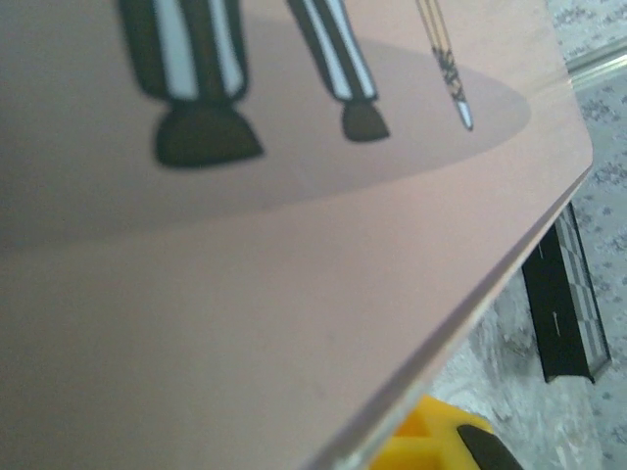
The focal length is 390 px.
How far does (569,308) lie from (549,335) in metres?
0.03

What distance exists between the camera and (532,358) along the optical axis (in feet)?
1.23

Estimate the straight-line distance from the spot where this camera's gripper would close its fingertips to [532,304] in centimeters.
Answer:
39.1

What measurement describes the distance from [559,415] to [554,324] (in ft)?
0.34

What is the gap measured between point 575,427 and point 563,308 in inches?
6.79

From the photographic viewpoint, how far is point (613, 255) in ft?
2.02

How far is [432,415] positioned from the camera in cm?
6.5

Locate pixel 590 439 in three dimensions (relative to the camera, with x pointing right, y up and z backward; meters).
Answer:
(0.355, -0.265, -0.496)

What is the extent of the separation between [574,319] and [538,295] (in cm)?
3.9

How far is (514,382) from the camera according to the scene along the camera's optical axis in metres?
0.32

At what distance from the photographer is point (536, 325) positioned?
0.40 meters

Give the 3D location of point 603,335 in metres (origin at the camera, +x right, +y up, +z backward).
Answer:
(0.371, -0.129, -0.493)

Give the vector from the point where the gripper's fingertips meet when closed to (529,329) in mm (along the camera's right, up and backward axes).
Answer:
(215, -61, -297)

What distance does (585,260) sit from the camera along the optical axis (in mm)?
518

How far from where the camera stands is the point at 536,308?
405 millimetres

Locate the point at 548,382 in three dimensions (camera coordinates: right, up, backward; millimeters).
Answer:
(240, -153, -398)

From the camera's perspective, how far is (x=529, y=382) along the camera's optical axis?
0.35 metres

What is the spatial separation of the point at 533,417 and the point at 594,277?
404 mm

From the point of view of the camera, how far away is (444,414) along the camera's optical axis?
64 millimetres

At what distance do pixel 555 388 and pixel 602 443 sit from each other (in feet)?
0.94
